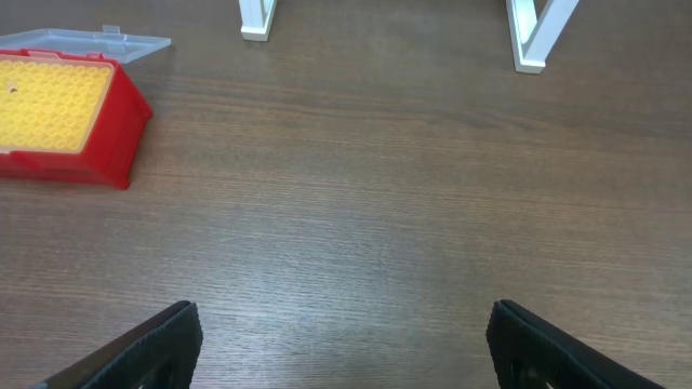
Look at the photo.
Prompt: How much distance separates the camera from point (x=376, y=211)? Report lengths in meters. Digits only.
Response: 0.30

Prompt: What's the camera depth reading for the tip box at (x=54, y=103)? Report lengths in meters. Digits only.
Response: 0.25

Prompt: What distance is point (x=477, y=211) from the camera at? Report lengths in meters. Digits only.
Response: 0.30

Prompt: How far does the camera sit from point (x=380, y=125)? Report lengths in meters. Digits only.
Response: 0.33

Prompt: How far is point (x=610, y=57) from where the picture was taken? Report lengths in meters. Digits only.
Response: 0.38

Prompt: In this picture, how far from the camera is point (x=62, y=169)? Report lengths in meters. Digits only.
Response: 0.26

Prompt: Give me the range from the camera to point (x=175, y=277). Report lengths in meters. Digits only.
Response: 0.27

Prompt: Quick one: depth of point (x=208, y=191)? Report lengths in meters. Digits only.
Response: 0.30

